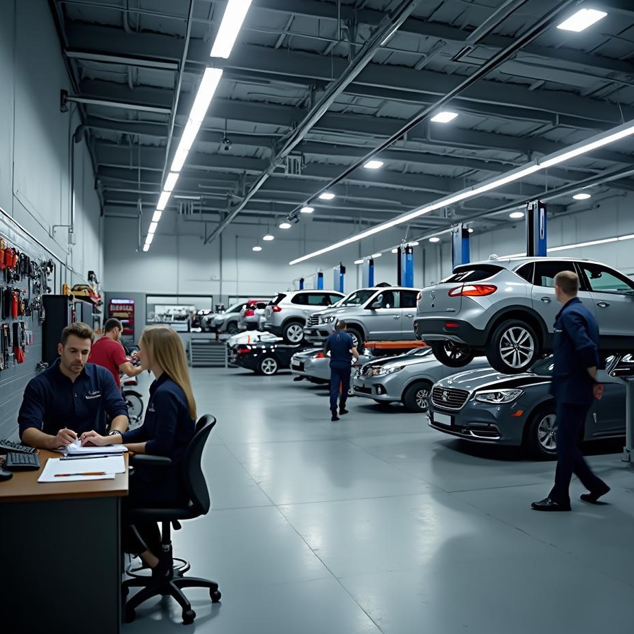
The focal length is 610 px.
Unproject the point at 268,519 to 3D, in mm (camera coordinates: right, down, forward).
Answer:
(-375, 1560, 4732)

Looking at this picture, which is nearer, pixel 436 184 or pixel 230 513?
pixel 230 513

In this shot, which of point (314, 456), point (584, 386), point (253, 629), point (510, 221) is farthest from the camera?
point (510, 221)

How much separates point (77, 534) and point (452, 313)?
505 centimetres

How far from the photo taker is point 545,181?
1943 cm

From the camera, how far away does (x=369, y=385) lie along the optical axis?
10.3 metres

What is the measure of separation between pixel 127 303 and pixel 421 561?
2335 cm

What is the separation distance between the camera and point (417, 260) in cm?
3151

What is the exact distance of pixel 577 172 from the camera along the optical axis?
1843 centimetres

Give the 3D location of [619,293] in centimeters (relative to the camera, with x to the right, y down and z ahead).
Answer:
(352, -28, 706)

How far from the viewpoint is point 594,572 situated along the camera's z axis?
362 centimetres

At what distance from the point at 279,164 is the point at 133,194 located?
34.9ft

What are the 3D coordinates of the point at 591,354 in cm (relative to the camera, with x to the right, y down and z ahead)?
(210, 29, 465)

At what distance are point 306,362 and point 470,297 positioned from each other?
23.9 feet

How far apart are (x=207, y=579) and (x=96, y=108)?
12238 mm

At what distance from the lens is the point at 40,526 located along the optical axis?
8.27ft

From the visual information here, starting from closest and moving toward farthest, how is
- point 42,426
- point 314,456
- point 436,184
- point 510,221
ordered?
point 42,426, point 314,456, point 436,184, point 510,221

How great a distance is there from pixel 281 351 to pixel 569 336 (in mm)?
13041

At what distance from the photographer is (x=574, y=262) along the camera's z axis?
7.09m

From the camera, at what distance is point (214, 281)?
27435mm

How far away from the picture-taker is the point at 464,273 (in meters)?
7.23

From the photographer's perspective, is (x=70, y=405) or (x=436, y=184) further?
(x=436, y=184)

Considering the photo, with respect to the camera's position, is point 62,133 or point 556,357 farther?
point 62,133
